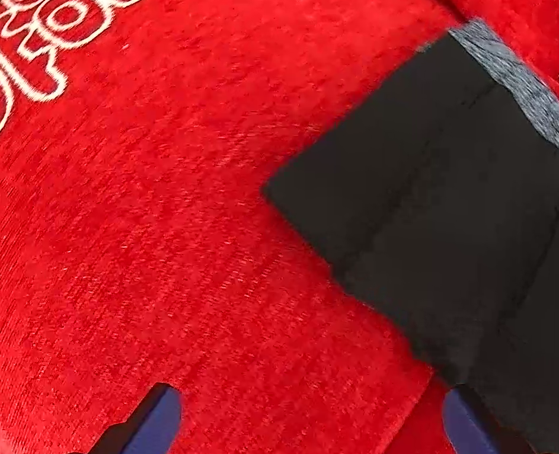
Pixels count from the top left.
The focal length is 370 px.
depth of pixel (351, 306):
15.5 cm
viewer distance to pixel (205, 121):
16.3 cm
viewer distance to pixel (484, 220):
15.6 cm
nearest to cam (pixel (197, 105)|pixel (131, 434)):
pixel (131, 434)
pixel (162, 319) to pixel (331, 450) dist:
9.4 cm
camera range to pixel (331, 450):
13.9 cm
